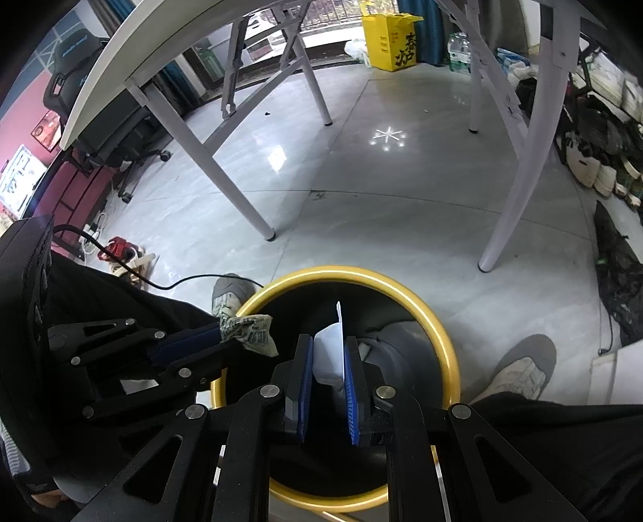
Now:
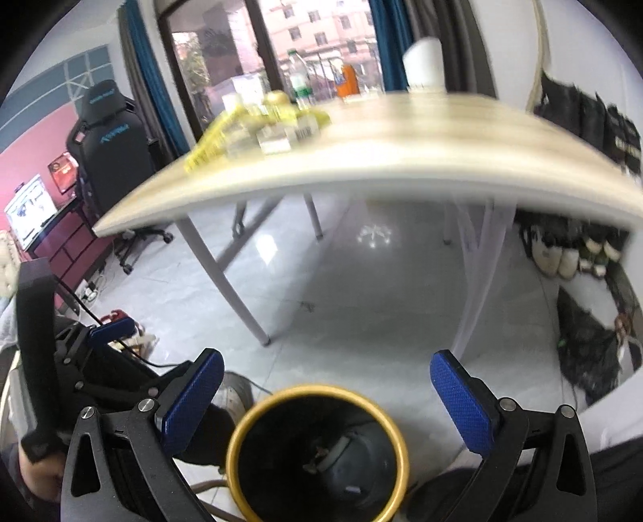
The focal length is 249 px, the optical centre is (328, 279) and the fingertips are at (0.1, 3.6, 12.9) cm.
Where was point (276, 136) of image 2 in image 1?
out of view
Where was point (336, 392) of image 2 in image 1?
[358, 276]
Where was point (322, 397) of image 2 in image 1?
[339, 283]
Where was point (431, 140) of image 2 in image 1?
out of view
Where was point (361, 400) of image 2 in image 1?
[392, 288]
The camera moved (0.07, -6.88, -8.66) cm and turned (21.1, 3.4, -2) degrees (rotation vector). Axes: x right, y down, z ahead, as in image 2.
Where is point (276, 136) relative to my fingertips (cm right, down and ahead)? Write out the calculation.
In image 1: out of view, so can't triangulate
Depth by eye ≈ 20.6 cm
Right of the camera ≈ -5.0 cm
Down from the camera ≈ -13.7 cm
Offset = (right, down, depth) - fingertips = (-5.0, -13.7, 20.6) - (0.1, 3.6, 12.9) = (-5.1, -17.3, 7.7) cm
Would the fingertips close on that exact spot? no
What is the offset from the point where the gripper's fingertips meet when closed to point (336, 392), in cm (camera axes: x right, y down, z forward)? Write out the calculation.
In image 1: (358, 276)
Lens distortion: too large to triangulate
Depth by eye ≈ 30.0 cm
Right of the camera ≈ 1.1 cm
Down from the camera ≈ 14.8 cm
Offset = (right, down, depth) - fingertips = (1.1, 14.8, 30.0) - (0.1, 3.6, 12.9) = (1.0, 11.2, 17.1) cm
Would the fingertips close on that exact spot? no
